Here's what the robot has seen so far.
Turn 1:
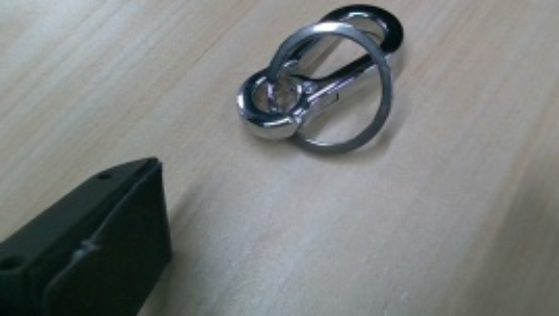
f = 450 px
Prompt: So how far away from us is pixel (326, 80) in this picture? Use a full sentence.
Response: From the lens, pixel (326, 80) is about 0.107 m away.

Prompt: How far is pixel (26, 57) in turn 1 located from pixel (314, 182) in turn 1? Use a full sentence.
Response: The real-world distance between pixel (26, 57) in turn 1 and pixel (314, 182) in turn 1 is approximately 0.086 m.

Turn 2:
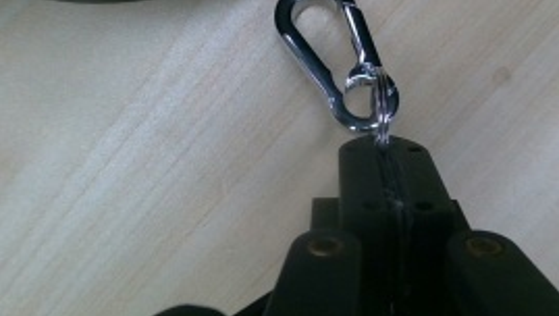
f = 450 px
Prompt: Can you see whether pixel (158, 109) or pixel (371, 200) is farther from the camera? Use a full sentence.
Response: Between pixel (158, 109) and pixel (371, 200), the one lying at greater depth is pixel (158, 109).

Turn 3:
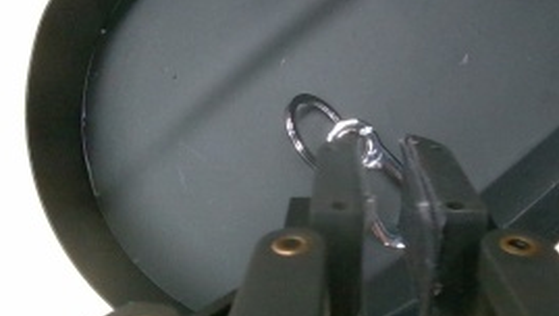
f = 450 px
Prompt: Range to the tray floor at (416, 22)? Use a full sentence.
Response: From where the picture was taken, the tray floor at (416, 22) is about 0.155 m away.

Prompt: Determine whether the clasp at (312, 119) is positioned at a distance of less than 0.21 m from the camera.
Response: yes

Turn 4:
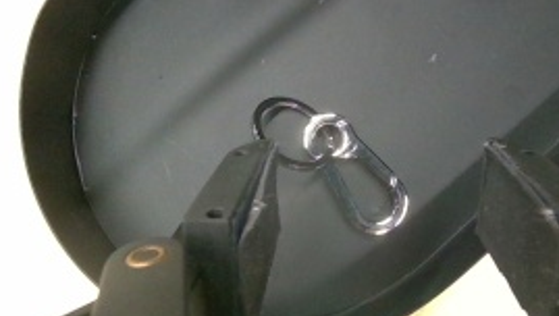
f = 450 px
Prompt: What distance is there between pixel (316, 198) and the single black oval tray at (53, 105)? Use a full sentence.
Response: From pixel (316, 198) to the single black oval tray at (53, 105) it is 0.094 m.

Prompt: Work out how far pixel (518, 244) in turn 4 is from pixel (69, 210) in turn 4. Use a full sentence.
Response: Between pixel (518, 244) in turn 4 and pixel (69, 210) in turn 4, the distance is 0.132 m.

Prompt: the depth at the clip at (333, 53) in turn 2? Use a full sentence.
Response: The camera depth at the clip at (333, 53) in turn 2 is 0.133 m.

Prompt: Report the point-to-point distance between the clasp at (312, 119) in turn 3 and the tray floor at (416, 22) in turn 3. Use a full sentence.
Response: In the real scene, the clasp at (312, 119) in turn 3 and the tray floor at (416, 22) in turn 3 are separated by 0.051 m, point to point.

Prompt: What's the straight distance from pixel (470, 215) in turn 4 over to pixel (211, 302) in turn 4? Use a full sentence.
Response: The distance separating pixel (470, 215) in turn 4 and pixel (211, 302) in turn 4 is roughly 0.117 m.

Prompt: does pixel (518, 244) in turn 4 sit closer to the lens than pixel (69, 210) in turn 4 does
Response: yes

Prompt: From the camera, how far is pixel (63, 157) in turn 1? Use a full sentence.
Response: Pixel (63, 157) in turn 1 has a depth from the camera of 0.115 m.

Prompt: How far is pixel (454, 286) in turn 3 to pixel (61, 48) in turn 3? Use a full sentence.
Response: The distance of pixel (454, 286) in turn 3 from pixel (61, 48) in turn 3 is about 0.129 m.

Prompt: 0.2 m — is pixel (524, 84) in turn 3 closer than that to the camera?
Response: yes

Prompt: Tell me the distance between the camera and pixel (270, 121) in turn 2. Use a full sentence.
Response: Measured from the camera, pixel (270, 121) in turn 2 is 0.136 m away.

